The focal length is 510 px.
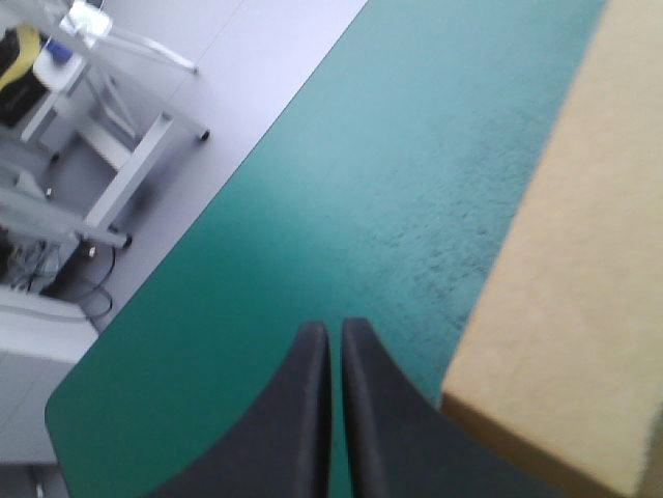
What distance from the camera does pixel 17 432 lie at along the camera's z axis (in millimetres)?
1583

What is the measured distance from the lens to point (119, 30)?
2484 mm

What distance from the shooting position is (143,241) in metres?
2.010

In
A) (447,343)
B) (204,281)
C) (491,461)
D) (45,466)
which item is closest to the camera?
(491,461)

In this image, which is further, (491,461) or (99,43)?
(99,43)

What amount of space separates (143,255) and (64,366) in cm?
50.7

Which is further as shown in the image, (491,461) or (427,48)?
(427,48)

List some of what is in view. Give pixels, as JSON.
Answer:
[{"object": "box", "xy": [570, 312]}]

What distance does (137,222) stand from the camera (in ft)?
6.792

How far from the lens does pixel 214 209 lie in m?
0.699

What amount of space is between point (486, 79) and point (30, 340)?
1.539 m

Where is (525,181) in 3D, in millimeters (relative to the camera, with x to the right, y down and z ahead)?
(186, -40, 484)

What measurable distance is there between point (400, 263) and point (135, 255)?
1.695 metres

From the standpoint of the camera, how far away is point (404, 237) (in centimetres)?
53.1

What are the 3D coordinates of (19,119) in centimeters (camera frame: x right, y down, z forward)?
(-170.9, -57.5, 287.4)

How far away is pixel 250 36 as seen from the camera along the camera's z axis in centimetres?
212.5

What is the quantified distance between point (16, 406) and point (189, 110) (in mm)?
1247

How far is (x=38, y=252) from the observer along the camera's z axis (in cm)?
202.1
